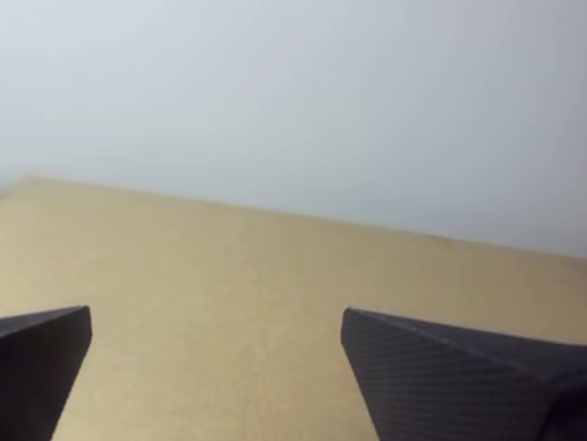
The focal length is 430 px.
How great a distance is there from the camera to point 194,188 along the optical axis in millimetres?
674

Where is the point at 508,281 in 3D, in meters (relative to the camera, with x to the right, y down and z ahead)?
(0.271, 0.075, 0.484)

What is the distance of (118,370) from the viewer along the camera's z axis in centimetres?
23.3

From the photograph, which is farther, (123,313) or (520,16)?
(520,16)

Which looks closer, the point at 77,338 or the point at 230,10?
the point at 77,338

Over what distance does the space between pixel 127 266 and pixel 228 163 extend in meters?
0.35

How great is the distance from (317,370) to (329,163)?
45.5cm

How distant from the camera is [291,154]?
67.4 cm

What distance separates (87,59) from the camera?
57.4 centimetres

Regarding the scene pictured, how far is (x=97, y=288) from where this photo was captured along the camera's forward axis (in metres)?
0.30

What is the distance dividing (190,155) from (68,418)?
20.15 inches

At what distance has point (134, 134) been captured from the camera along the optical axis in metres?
0.63

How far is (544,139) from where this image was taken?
0.72m

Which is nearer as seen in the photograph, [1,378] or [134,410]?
[1,378]

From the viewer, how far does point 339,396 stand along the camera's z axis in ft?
0.85

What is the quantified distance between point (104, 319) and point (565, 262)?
0.67 metres

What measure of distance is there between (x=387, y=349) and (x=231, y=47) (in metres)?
0.59

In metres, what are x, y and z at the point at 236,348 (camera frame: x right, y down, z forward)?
(-0.037, 0.087, 0.281)

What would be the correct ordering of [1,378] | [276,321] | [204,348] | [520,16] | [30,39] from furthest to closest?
[520,16], [30,39], [276,321], [204,348], [1,378]

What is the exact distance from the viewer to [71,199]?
1.403 ft

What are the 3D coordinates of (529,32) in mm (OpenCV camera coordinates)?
(446, -328, 642)

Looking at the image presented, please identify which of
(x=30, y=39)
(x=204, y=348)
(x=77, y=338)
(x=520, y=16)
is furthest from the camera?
(x=520, y=16)

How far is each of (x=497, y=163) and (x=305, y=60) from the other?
0.40 meters
